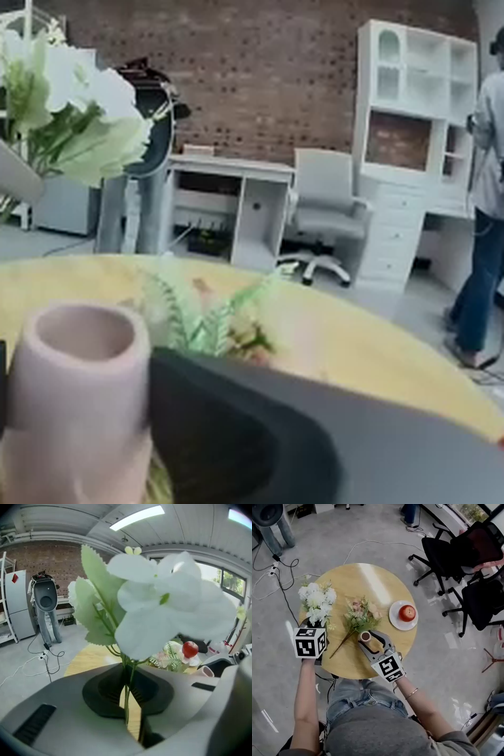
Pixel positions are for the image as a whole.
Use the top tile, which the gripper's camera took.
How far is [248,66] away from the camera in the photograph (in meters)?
2.455

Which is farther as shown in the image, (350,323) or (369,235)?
(369,235)

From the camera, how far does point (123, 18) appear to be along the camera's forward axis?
2.176 m

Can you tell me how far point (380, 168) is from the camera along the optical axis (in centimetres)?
265.2

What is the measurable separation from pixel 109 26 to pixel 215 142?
140.6 centimetres

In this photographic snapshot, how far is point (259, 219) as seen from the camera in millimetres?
2709

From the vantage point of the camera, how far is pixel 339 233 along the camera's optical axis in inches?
88.90

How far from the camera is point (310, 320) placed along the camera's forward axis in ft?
1.348

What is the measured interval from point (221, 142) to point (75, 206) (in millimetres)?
1310

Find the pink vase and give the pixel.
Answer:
[77, 410]

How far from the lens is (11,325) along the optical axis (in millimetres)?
249

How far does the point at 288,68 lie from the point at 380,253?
4.975 ft

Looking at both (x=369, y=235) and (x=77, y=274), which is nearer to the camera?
(x=77, y=274)

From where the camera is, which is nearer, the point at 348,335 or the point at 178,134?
the point at 348,335

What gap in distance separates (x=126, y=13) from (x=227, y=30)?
2.941 feet

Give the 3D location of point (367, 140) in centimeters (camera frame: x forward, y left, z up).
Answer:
(269.8, -96.7, 83.6)

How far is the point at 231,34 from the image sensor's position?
235.8 centimetres

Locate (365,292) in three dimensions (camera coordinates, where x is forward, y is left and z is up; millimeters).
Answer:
(2344, -754, -274)
